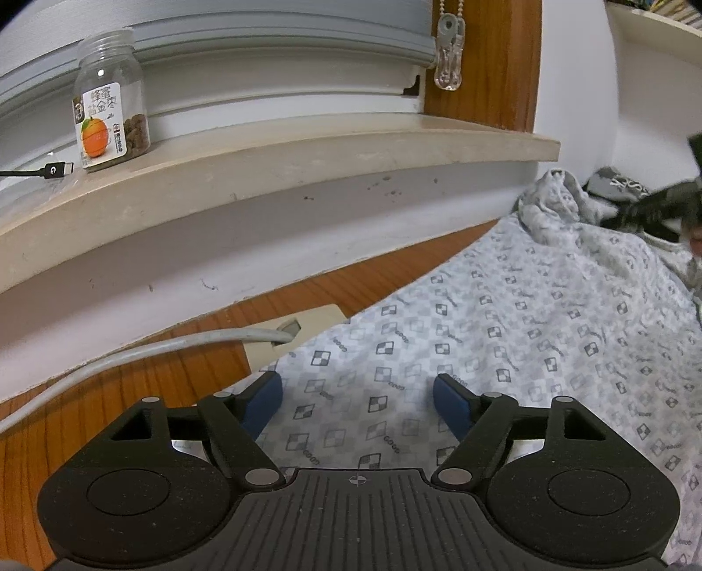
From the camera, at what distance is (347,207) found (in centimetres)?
23.9

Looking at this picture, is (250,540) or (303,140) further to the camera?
(303,140)

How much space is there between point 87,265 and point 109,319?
0.039 m

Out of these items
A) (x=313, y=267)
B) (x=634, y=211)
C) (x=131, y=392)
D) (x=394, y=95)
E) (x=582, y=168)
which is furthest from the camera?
(x=582, y=168)

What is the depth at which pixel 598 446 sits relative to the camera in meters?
0.060

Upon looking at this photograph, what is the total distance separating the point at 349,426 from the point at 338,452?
14mm

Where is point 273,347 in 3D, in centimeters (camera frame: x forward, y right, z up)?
(18.8, -5.0, -2.9)

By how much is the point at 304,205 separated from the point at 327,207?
0.019 metres

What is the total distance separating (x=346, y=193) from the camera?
0.760ft

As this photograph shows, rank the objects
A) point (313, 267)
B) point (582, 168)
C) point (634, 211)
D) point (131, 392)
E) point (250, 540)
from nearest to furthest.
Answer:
point (250, 540) < point (131, 392) < point (313, 267) < point (634, 211) < point (582, 168)

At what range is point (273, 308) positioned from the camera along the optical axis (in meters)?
0.217

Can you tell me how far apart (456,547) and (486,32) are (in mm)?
384

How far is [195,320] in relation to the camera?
20.1 centimetres

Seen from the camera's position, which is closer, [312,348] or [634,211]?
[312,348]

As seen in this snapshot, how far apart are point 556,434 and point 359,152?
167 millimetres

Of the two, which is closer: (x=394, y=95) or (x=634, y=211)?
(x=394, y=95)

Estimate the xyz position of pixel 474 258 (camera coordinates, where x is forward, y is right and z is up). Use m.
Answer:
(0.263, 0.097, 0.033)

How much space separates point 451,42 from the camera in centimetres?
24.9

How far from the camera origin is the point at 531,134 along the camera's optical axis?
0.989 ft

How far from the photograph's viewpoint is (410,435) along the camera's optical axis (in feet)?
0.440

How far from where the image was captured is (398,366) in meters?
0.167

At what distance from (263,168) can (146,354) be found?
12.7 cm

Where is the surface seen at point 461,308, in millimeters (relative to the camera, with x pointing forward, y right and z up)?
(206, 67, -6)
